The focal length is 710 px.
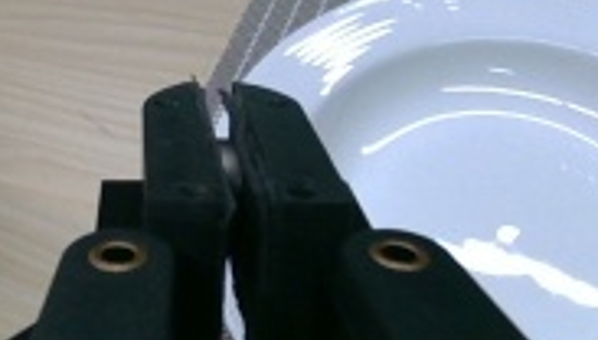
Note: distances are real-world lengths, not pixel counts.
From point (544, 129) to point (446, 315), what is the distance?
0.839 ft

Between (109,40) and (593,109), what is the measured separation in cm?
22.4

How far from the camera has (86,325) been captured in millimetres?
61

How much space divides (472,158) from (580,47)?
0.201ft

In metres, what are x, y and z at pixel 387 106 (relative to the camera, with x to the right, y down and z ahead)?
(0.035, -0.027, 0.307)

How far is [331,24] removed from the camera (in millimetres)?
308

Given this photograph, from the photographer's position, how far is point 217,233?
0.080m

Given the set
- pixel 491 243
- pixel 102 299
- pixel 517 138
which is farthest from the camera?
pixel 517 138

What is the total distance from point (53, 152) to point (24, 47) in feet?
0.261

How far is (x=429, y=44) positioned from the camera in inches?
12.22

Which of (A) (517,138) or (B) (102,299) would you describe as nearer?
(B) (102,299)

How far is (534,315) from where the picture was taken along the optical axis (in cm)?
26.8

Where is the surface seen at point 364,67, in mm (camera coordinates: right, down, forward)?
(26, -43, 303)

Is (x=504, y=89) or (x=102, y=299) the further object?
(x=504, y=89)

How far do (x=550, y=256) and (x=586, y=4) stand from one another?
0.105 metres

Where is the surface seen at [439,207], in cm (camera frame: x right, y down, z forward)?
(5.2, 1.4, 29.2)

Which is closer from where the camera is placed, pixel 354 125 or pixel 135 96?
pixel 354 125

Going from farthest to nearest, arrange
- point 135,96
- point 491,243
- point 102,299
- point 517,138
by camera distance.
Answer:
1. point 135,96
2. point 517,138
3. point 491,243
4. point 102,299

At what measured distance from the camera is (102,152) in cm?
32.0

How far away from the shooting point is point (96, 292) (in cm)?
6.5

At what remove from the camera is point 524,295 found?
0.893ft

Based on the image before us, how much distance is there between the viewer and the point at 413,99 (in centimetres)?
31.1

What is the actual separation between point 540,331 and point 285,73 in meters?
0.129
